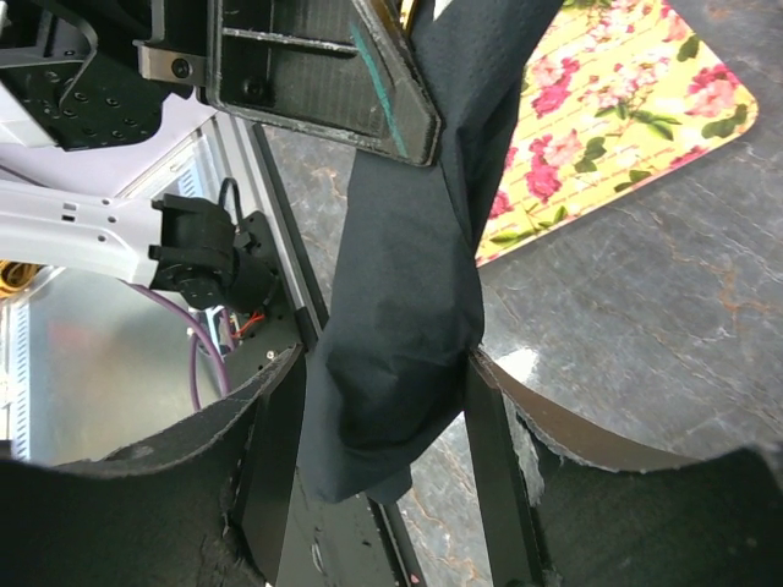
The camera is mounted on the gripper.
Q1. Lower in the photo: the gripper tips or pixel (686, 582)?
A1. pixel (686, 582)

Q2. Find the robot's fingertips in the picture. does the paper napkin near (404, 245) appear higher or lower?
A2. higher

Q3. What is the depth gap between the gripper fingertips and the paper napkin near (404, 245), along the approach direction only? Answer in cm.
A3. 1.4 centimetres

